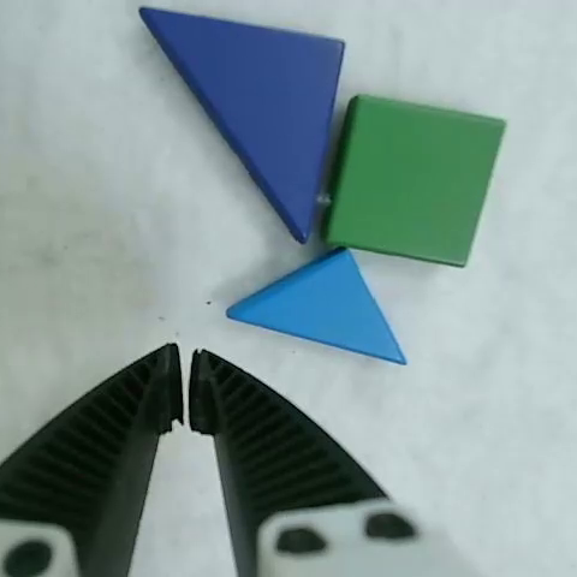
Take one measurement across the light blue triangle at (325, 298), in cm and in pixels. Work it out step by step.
True size ~ 2.4 cm
Edge pixels: (315, 340), (339, 249)
Size in the image = sqrt((339 - 315)**2 + (340 - 249)**2) = 94 px
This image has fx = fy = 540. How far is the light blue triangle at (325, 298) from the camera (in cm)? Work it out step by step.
Depth = focal length * true size / size in the image = 540 * 2.4 / 94 = 13.8 cm
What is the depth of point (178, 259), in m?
0.143
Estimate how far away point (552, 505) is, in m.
0.155
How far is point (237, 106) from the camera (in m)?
0.129
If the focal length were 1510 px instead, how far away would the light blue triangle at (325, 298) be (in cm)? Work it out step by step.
Depth = focal length * true size / size in the image = 1510 * 2.4 / 94 = 38.6 cm
